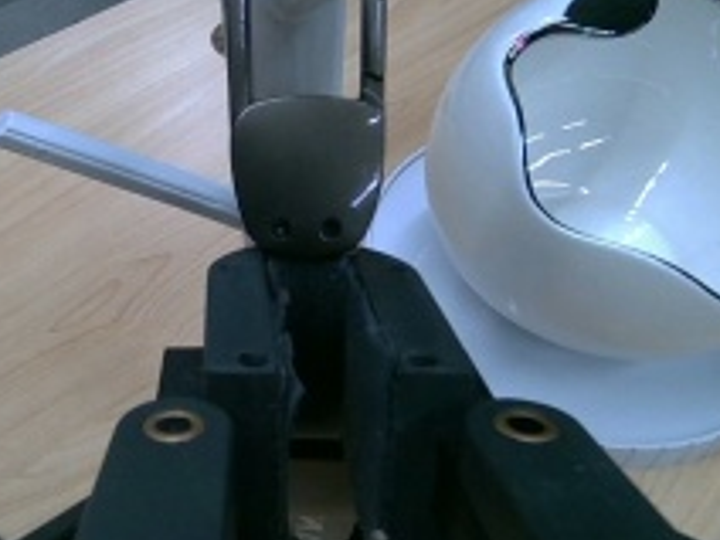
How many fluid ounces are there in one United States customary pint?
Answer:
One United States customary pint contains 16 fluid ounces.
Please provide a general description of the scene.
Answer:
A black gripper is seen above a light wood-grain surface, with a dark, shiny metallic piece at the tips of its jaws. To the right is a glossy white bowl with a wavy, dark-edged rim, resting on a round white base. A pale, narrow bar extends to the left.
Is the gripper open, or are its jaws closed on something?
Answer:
The gripper's jaws appear to be closed on a dark, shiny metallic object.
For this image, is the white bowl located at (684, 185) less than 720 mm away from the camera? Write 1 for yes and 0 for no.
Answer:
1
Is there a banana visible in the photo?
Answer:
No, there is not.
